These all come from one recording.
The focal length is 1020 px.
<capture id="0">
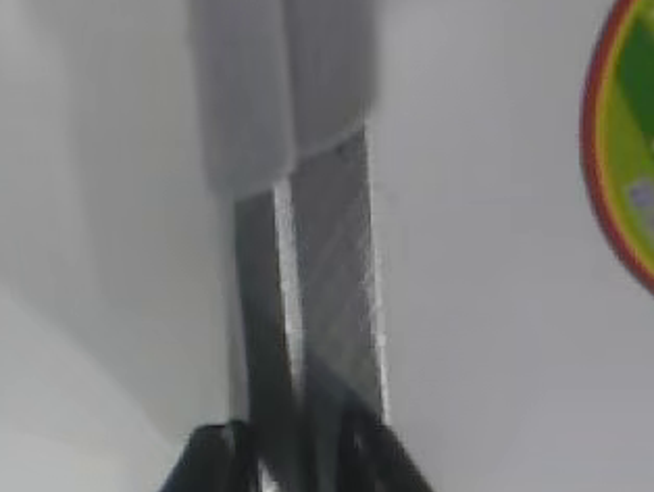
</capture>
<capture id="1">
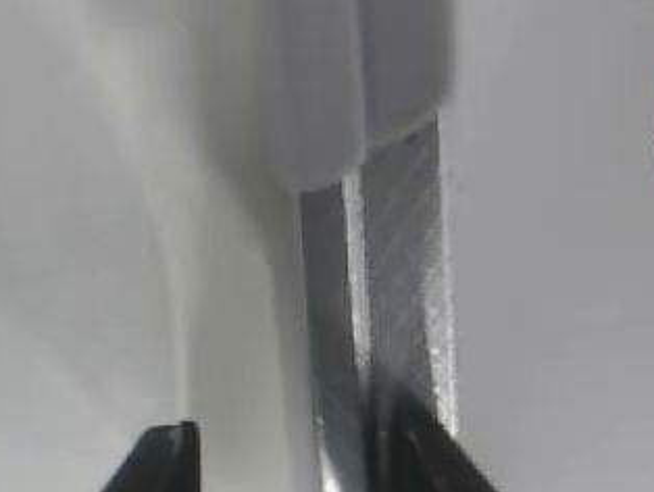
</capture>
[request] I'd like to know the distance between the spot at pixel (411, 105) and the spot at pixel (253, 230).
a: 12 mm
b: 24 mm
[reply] b
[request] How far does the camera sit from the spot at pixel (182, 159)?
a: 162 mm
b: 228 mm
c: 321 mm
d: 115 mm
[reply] d
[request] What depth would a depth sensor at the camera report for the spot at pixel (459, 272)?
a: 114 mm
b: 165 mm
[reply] a
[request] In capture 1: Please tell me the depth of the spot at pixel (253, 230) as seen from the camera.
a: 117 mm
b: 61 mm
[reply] a
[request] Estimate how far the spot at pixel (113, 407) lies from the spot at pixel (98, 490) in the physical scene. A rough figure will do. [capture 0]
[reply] 12 mm
